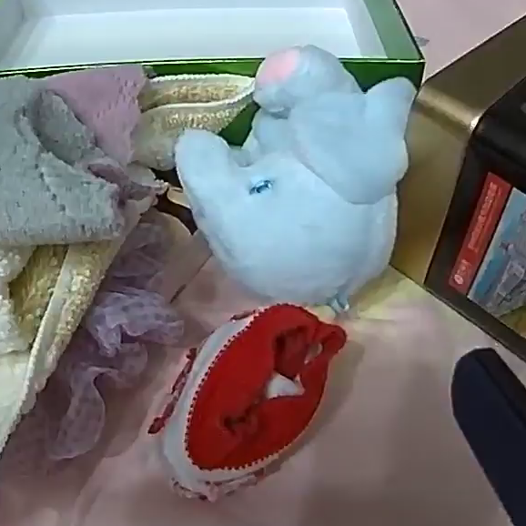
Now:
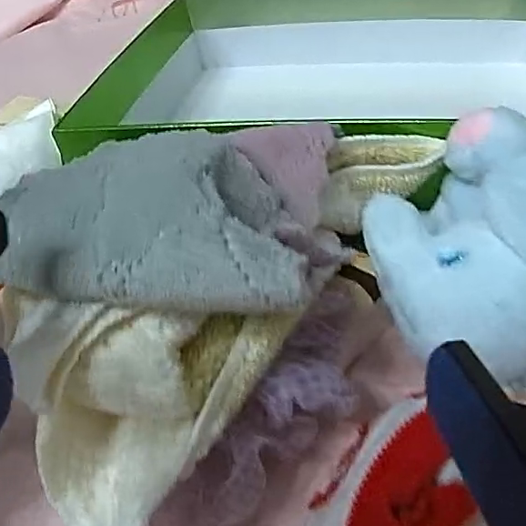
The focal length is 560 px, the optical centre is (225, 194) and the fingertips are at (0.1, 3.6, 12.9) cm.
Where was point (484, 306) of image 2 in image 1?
[294, 230]
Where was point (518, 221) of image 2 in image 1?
[324, 151]
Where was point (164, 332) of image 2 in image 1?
out of view
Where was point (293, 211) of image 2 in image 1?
[107, 148]
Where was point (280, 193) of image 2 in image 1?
[94, 132]
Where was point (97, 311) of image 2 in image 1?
out of view
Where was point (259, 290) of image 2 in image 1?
[75, 219]
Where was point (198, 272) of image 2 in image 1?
[18, 207]
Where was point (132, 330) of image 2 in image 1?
out of view
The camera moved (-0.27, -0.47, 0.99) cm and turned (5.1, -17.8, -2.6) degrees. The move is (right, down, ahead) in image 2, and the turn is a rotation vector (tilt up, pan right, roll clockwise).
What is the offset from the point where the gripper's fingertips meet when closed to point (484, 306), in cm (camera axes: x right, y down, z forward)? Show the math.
In image 1: (294, 230)
Lens distortion: too large to triangulate
Depth by eye ≈ 15.4 cm
Right of the camera ≈ 7.8 cm
Down from the camera ≈ 3.4 cm
Offset = (right, down, depth) - fingertips = (7.8, 3.4, 15.4) - (0.1, 3.6, 12.9) = (7.7, -0.2, 2.5) cm
Between the fingers? no
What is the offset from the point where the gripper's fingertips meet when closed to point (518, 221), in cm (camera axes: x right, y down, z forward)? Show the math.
In image 1: (324, 151)
Lens distortion: too large to triangulate
Depth by eye ≈ 15.9 cm
Right of the camera ≈ 9.2 cm
Down from the camera ≈ 0.8 cm
Offset = (right, down, depth) - fingertips = (9.2, 0.8, 15.9) - (0.1, 3.6, 12.9) = (9.1, -2.8, 3.0) cm
Between the fingers? no
